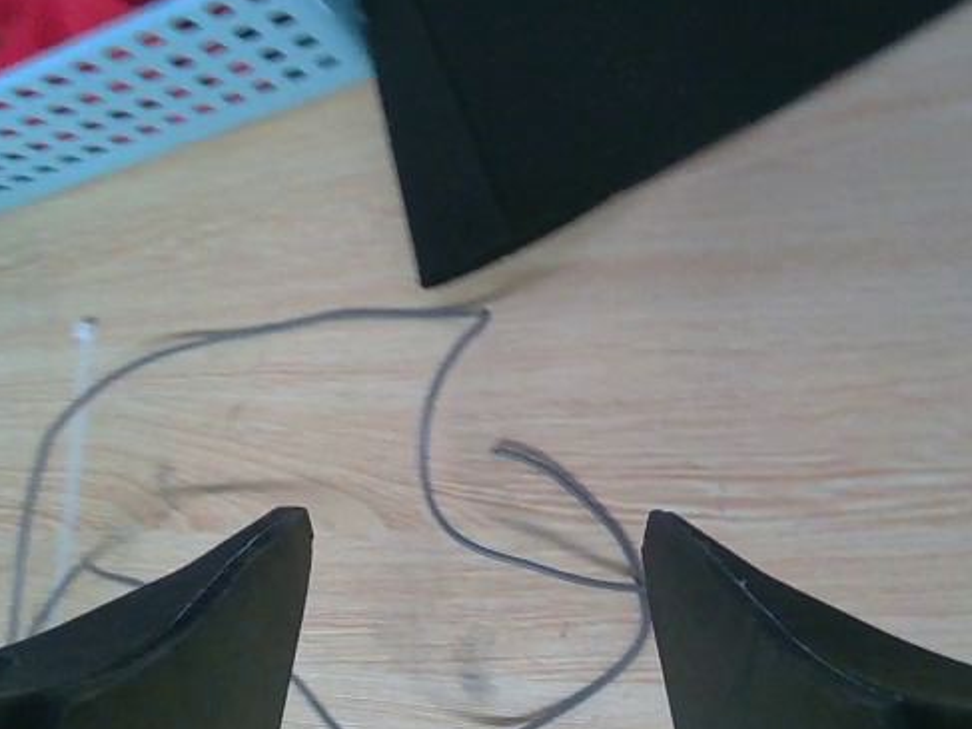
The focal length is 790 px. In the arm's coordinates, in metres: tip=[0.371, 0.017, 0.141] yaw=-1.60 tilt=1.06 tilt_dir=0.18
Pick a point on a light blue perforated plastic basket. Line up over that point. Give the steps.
Light blue perforated plastic basket: at (262, 38)
Where the gripper would land: (622, 535)
Gap right in the image: about -0.115 m
Gap up in the image: about 0.180 m
Image right, in the arm's axes = (cos(yaw), sin(yaw)) = (cos(-1.60), sin(-1.60)) = (-0.029, -1.000)
Image up, in the arm's axes = (-sin(yaw), cos(yaw)) = (1.000, -0.029)
Move = gap right * image right + gap up * image up = -0.115 * (-0.029, -1.000) + 0.180 * (1.000, -0.029) = (0.183, 0.110) m
Target = tip + move = (0.371, 0.017) + (0.183, 0.110) = (0.554, 0.127) m
Length of the move = sqrt(0.183^2 + 0.110^2) = 0.214 m
Lined up already (within 0.02 m)? 0.214 >= 0.02, so no
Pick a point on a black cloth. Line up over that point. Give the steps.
Black cloth: at (549, 78)
Where the gripper would land: (622, 535)
Gap right in the image: about -0.016 m
Gap up in the image: about 0.160 m
Image right, in the arm's axes = (cos(yaw), sin(yaw)) = (cos(-1.60), sin(-1.60)) = (-0.029, -1.000)
Image up, in the arm's axes = (-sin(yaw), cos(yaw)) = (1.000, -0.029)
Move = gap right * image right + gap up * image up = -0.016 * (-0.029, -1.000) + 0.160 * (1.000, -0.029) = (0.160, 0.011) m
Target = tip + move = (0.371, 0.017) + (0.160, 0.011) = (0.531, 0.028) m
Length of the move = sqrt(0.160^2 + 0.011^2) = 0.160 m
Lined up already (within 0.02 m)? 0.160 >= 0.02, so no
